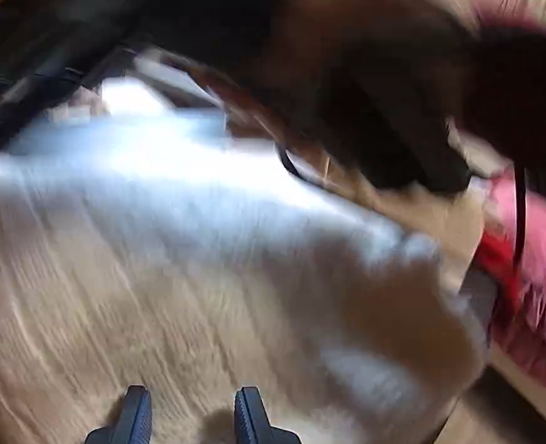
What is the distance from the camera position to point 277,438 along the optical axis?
0.290ft

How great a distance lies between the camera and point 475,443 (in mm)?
1026

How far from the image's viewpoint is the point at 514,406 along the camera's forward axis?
48.71 inches

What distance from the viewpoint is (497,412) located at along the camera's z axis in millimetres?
1180
